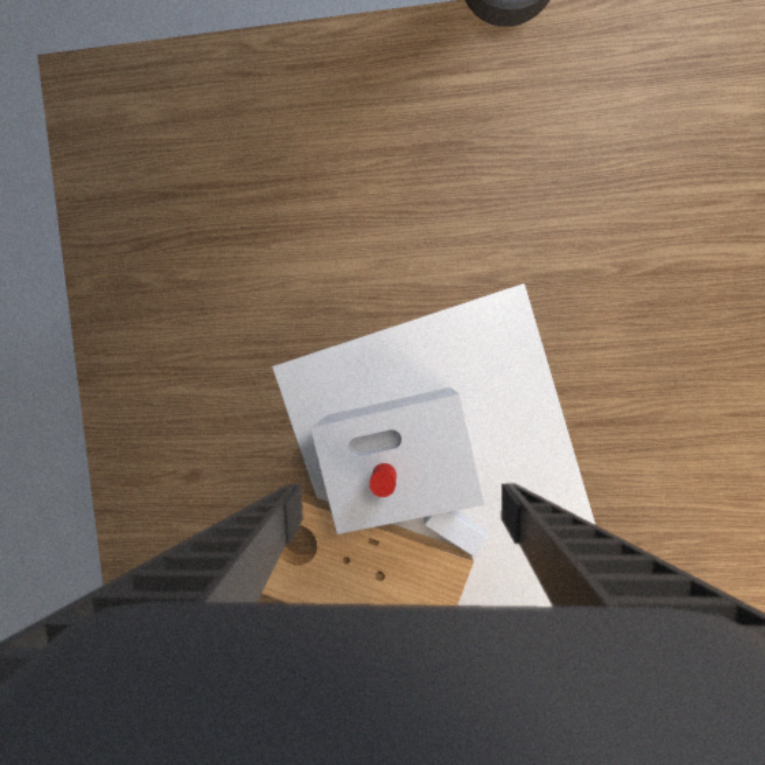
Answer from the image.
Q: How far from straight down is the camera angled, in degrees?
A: Approx. 6 deg.
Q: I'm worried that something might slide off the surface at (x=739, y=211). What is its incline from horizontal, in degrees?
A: Approx. 0 deg.
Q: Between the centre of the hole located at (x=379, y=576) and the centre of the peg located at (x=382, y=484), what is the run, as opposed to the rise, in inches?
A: Approx. 5 inches.
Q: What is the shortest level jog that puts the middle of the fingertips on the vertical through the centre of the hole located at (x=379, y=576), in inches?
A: Approx. 7 inches.
